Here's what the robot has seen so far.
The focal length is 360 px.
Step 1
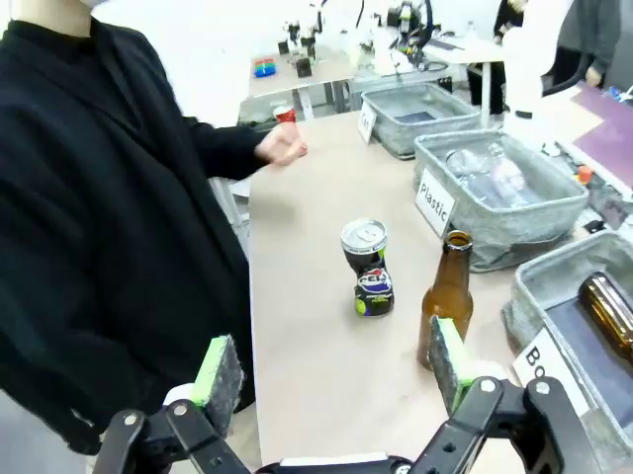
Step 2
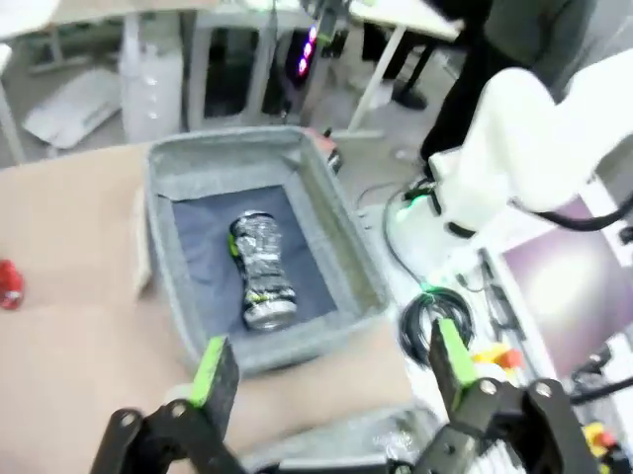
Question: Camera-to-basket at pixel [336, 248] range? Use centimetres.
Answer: around 46.5 cm

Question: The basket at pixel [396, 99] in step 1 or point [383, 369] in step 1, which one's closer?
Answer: point [383, 369] in step 1

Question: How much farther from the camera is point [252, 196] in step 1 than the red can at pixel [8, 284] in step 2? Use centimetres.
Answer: 46.0 cm

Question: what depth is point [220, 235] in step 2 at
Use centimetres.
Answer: around 44.5 cm

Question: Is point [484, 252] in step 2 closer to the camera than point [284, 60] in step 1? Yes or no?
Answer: yes

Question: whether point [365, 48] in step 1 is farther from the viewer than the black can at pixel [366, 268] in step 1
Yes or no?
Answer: yes

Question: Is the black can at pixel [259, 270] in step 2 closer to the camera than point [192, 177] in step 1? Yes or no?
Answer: yes

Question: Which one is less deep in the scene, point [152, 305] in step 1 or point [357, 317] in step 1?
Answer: point [152, 305] in step 1

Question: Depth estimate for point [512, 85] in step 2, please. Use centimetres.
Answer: around 42.3 cm

